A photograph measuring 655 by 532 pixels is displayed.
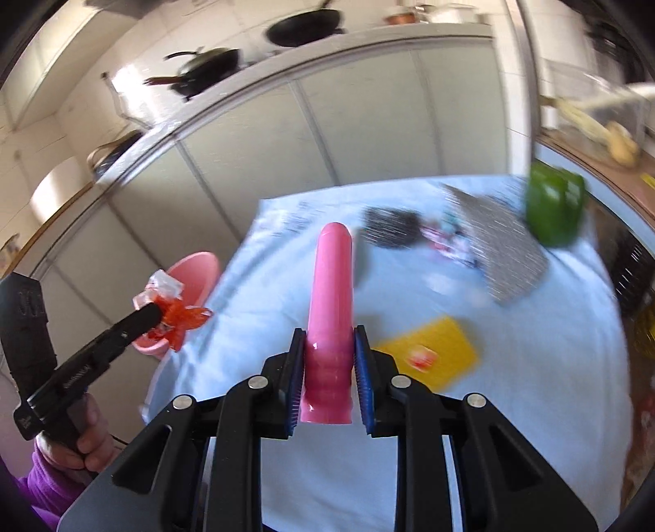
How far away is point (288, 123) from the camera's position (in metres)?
0.66

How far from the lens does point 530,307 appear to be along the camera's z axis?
17.7 cm

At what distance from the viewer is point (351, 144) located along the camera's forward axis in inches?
28.91

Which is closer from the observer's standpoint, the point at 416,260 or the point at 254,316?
the point at 416,260

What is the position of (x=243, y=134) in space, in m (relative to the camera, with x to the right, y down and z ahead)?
(-0.256, -0.412, 0.656)

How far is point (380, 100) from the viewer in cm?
64.4

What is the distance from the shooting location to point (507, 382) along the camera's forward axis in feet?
0.48

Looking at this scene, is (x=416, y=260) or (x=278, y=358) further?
(x=416, y=260)

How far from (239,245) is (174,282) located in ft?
2.52

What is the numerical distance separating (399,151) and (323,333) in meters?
0.82

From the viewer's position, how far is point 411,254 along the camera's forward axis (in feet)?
0.91

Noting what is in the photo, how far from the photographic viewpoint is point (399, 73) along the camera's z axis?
1.917ft

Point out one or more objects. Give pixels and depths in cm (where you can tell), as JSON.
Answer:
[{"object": "silver mesh cloth", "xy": [500, 250]}, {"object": "green pepper", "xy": [555, 209]}, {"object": "steel scrubber", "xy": [393, 227], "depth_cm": 26.5}, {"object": "yellow net", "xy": [430, 352]}, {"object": "pink tube", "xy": [332, 295], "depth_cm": 12.6}]

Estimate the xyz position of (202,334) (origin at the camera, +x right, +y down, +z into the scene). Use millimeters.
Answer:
(-165, 85, 295)

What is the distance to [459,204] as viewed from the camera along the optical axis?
0.21 metres

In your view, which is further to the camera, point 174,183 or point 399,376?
point 174,183

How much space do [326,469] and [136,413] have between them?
0.73 m

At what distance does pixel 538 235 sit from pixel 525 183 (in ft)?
0.20
